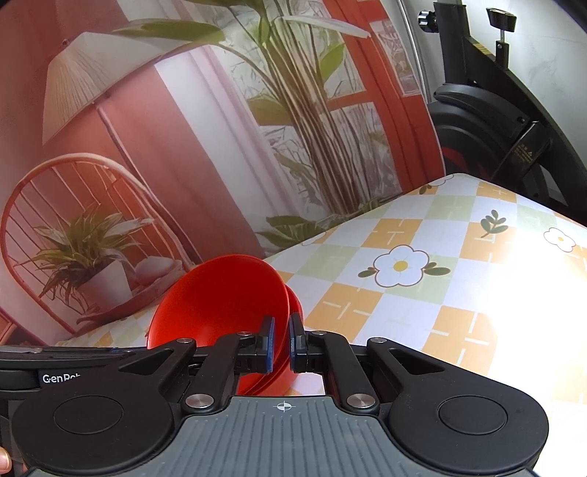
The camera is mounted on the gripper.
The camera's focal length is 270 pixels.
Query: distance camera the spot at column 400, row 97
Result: Along the camera's viewing axis, the spot at column 400, row 97 is 38.8 centimetres out.
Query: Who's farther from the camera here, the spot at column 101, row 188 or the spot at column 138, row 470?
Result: Between the spot at column 101, row 188 and the spot at column 138, row 470, the greater distance from the camera belongs to the spot at column 101, row 188.
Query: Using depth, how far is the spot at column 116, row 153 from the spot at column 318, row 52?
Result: Taking depth into account, the spot at column 116, row 153 and the spot at column 318, row 52 are 36.0 centimetres apart.
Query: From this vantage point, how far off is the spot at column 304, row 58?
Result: The photo places the spot at column 304, row 58 at a depth of 34.7 centimetres.
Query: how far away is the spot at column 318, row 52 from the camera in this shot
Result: The range from the camera to the spot at column 318, row 52 is 34.3 centimetres.
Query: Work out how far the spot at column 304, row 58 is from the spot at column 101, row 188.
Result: The estimated distance from the spot at column 101, row 188 to the spot at column 304, row 58 is 39.5 centimetres.
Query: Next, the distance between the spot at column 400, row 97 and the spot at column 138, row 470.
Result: The 3D distance between the spot at column 400, row 97 and the spot at column 138, row 470 comes to 52.9 centimetres.
